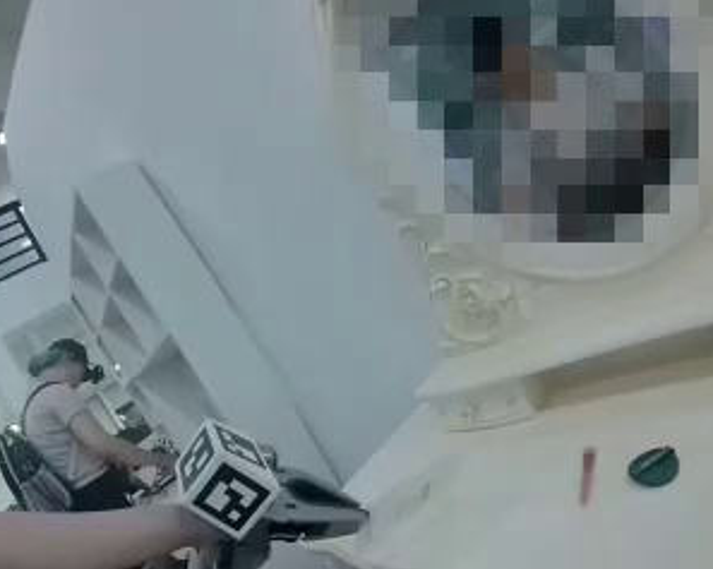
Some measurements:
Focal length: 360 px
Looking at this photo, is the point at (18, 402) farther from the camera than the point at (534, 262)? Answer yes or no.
yes
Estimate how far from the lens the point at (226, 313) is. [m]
1.162 m
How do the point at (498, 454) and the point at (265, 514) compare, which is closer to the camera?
the point at (265, 514)
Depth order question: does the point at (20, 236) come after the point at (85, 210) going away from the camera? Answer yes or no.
yes
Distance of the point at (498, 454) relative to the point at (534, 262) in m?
0.292 m
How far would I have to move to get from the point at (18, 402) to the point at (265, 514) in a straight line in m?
2.999 m
